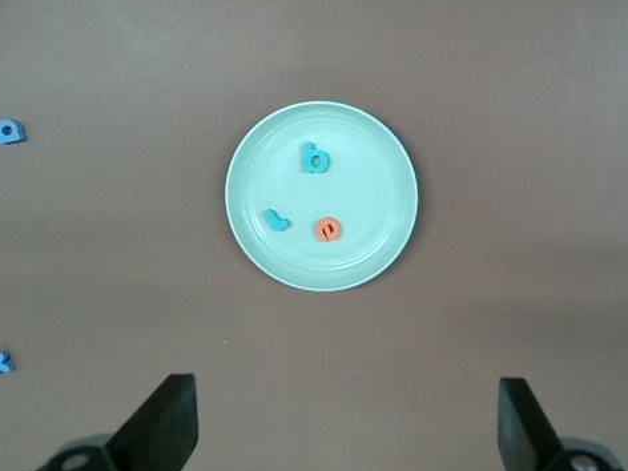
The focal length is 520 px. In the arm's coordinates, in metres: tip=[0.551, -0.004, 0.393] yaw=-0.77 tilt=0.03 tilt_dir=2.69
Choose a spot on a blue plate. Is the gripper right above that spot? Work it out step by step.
Blue plate: at (319, 160)
Spot straight below the gripper: (383, 212)
Gap right in the picture ≈ -0.066 m
Gap up in the picture ≈ 0.055 m
Picture right, in the arm's axes = (cos(yaw), sin(yaw)) = (cos(-0.77), sin(-0.77)) = (0.718, -0.696)
Picture up, in the arm's axes = (-sin(yaw), cos(yaw)) = (0.696, 0.718)
Move = gap right * picture right + gap up * picture up = -0.066 * (0.718, -0.696) + 0.055 * (0.696, 0.718) = (-0.009, 0.085) m
New position = tip + move = (0.551, -0.004) + (-0.009, 0.085) = (0.542, 0.081) m
Distance to move = sqrt((-0.009)^2 + 0.085^2) = 0.085 m
Lined up (within 0.02 m)? 0.085 >= 0.02, so no
